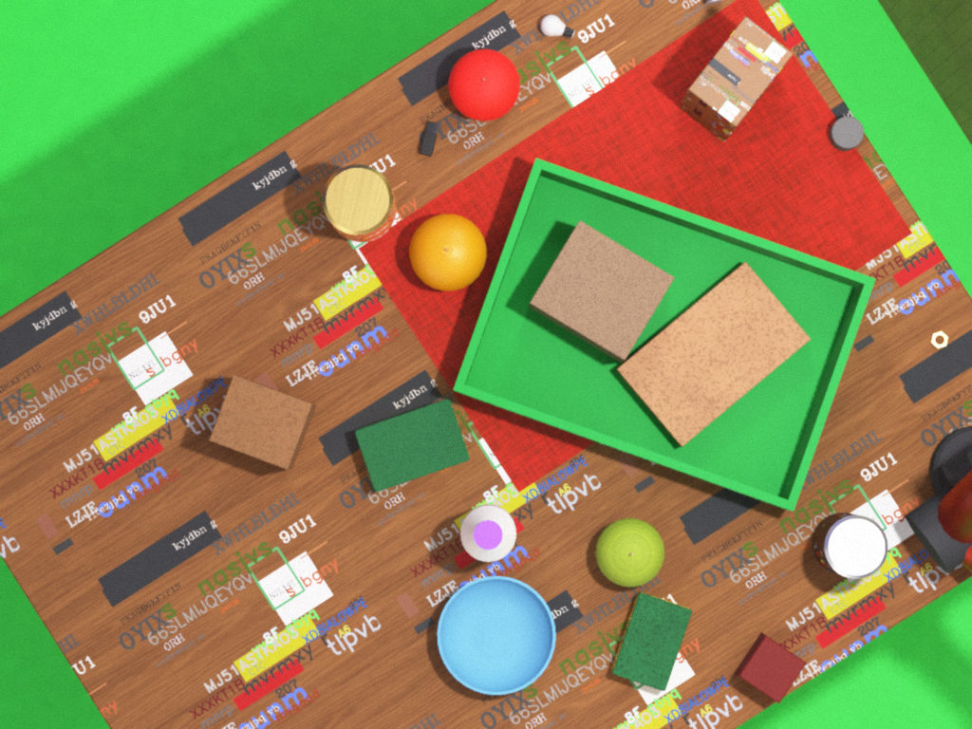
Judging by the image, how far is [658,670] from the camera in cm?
296.5

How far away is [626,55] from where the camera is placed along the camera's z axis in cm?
301.4

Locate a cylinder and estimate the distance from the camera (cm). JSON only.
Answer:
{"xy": [846, 133], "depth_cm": 298.0}

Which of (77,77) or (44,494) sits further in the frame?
(77,77)

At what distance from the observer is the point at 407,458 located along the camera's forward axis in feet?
9.744

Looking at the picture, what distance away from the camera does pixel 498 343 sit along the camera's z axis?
300.2 cm

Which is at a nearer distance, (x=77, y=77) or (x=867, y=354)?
(x=867, y=354)

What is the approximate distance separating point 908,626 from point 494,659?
883 millimetres

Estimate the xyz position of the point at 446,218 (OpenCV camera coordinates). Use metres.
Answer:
(-0.042, -0.154, 2.949)

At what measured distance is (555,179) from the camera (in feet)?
9.816

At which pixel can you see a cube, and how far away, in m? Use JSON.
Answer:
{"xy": [770, 667], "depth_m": 2.942}

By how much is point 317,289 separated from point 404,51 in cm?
77.7

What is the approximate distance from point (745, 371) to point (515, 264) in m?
0.273

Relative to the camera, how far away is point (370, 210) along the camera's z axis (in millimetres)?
2899

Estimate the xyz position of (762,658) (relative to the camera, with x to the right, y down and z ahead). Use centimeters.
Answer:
(29.3, 31.1, 294.3)

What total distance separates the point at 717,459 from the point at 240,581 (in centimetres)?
53.0

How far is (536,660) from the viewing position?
2.979 metres

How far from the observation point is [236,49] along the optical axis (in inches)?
145.90
